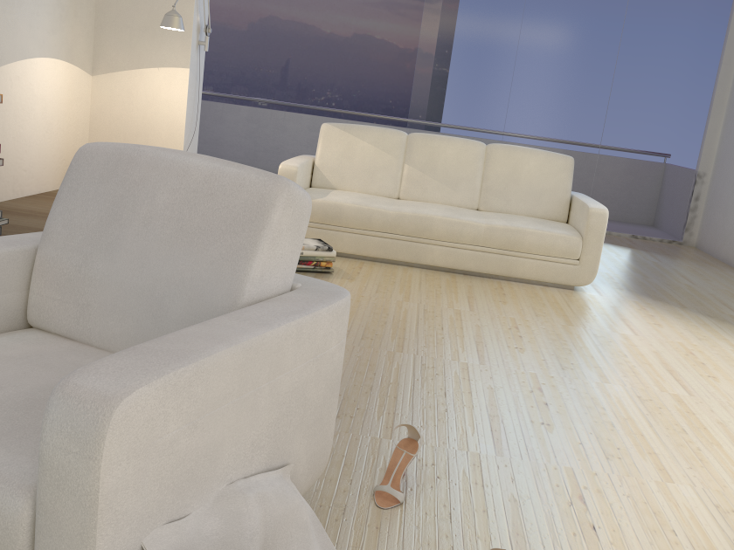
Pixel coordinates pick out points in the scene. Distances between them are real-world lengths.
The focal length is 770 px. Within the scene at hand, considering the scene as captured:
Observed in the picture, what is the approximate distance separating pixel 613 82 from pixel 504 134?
1.19 m

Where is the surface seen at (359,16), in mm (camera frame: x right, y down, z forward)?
(-129, -4527, 13528)

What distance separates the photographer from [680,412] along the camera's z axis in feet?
10.0

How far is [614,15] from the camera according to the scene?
7650 mm

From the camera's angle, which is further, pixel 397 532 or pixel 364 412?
pixel 364 412

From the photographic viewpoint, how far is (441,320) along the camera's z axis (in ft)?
12.9

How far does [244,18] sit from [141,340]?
1147 cm

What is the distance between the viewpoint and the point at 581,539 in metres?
2.02

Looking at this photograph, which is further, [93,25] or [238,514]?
[93,25]

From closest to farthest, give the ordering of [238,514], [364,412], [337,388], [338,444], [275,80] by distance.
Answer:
[238,514]
[337,388]
[338,444]
[364,412]
[275,80]

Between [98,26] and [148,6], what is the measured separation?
1.32 feet

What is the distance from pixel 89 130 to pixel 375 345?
11.1 ft

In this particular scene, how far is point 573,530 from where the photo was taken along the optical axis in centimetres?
206

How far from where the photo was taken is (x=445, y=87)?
7.93 m

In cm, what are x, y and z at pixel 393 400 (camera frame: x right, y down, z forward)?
(10, 45, 280)

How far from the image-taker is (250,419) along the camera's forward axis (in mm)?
1517

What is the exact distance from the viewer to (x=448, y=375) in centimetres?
313

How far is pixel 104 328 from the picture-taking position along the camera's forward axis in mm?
1819

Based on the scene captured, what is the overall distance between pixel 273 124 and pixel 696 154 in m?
4.72

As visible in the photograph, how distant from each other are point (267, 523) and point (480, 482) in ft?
2.99

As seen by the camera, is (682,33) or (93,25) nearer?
(93,25)

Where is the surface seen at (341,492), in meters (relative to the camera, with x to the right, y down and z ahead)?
(-0.07, 0.59, 2.10)

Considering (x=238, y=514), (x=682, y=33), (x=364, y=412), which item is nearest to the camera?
(x=238, y=514)
